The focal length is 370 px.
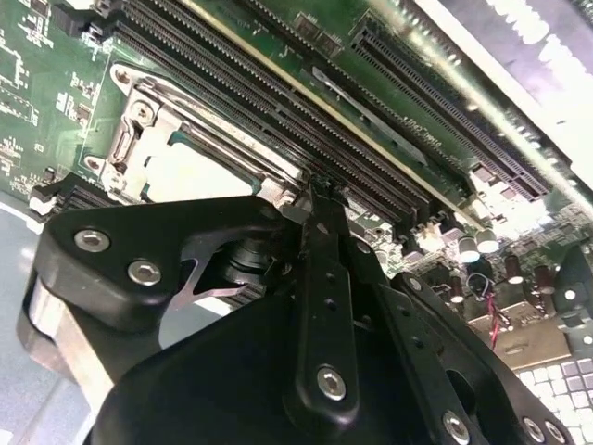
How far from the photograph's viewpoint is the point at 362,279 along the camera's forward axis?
10.4 cm

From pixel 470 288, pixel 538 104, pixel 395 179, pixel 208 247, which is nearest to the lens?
pixel 538 104

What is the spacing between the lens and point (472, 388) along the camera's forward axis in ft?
0.29

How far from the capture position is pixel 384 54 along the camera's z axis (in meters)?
0.11

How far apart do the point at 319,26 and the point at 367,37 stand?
0.02m

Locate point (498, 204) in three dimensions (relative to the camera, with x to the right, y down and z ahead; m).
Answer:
(0.083, -0.007, 0.149)

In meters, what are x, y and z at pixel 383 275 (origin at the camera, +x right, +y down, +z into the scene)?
(0.026, 0.016, 0.110)

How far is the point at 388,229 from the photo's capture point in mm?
172

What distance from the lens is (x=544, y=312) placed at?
0.559 ft

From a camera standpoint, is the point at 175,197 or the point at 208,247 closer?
the point at 208,247

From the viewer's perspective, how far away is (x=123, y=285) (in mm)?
66

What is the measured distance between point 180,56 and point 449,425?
0.426ft

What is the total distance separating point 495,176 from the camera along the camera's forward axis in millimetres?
141

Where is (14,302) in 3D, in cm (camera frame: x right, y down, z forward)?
(-14.2, 4.1, 18.4)

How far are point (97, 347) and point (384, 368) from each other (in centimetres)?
5.7

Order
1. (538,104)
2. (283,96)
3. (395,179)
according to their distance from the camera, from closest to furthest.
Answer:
1. (538,104)
2. (283,96)
3. (395,179)

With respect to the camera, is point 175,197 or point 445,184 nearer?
point 445,184

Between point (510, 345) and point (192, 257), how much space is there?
16.6 centimetres

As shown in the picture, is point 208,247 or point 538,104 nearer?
point 538,104

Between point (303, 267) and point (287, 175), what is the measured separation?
0.232 feet

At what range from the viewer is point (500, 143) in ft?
0.40

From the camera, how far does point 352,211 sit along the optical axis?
16.7 cm

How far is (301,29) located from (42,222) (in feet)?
0.54
